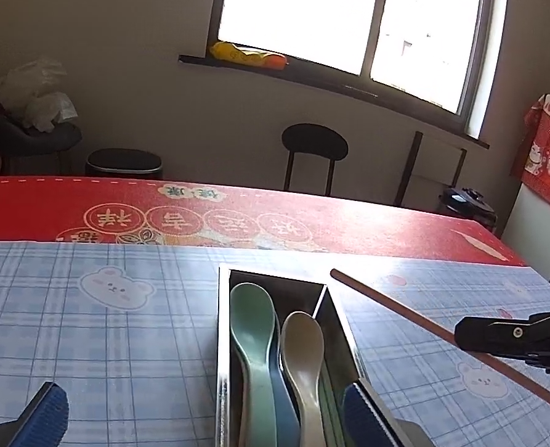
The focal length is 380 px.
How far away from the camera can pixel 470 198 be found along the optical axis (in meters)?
1.430

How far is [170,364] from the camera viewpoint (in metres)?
0.235

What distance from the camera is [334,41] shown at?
1.433 m

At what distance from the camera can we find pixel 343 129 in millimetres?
1445

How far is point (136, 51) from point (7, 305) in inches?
41.39

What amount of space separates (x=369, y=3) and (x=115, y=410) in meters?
1.695

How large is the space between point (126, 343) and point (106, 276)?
87 millimetres

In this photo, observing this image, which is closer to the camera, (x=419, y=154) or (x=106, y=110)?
(x=106, y=110)

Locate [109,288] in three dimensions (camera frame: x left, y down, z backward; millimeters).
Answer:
(138, 53, -292)

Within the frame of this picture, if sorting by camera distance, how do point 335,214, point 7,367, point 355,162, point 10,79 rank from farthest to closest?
point 355,162 > point 10,79 > point 335,214 > point 7,367

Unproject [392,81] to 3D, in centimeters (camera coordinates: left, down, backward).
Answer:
(-55.7, -65.4, -160.8)

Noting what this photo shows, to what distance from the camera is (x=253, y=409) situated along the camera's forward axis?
7.45 inches

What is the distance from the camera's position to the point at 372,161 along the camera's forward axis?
155.7 centimetres

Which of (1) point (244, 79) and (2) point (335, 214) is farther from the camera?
(1) point (244, 79)

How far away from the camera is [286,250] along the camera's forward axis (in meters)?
0.441

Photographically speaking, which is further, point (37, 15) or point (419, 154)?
point (419, 154)

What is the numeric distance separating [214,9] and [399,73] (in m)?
0.902

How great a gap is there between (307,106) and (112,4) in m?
0.757

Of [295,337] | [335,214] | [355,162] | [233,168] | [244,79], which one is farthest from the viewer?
[355,162]

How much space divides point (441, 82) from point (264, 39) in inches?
37.49

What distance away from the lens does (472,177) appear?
5.951 ft

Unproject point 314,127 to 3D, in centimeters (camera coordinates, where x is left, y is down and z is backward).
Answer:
(-14.7, -34.2, -132.3)

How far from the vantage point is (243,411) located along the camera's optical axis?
0.192 m
